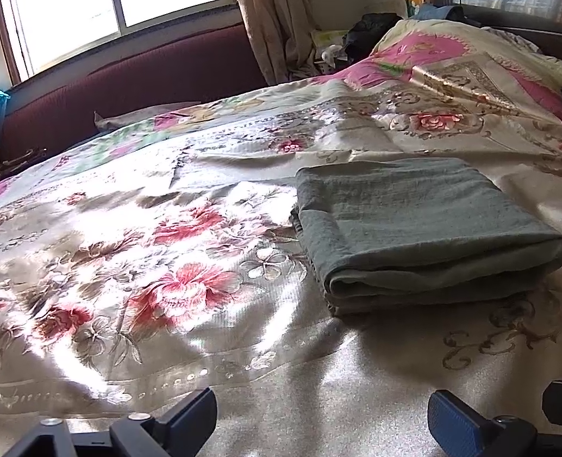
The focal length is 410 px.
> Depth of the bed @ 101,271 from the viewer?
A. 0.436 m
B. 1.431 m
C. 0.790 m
A. 0.436 m
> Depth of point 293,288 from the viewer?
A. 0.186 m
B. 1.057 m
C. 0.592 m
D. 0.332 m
D. 0.332 m
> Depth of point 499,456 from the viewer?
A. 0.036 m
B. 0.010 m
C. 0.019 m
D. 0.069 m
D. 0.069 m
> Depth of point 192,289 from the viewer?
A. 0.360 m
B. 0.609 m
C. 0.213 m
A. 0.360 m
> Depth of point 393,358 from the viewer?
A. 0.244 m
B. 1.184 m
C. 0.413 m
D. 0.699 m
A. 0.244 m
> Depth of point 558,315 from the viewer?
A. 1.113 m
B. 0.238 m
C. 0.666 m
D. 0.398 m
B. 0.238 m
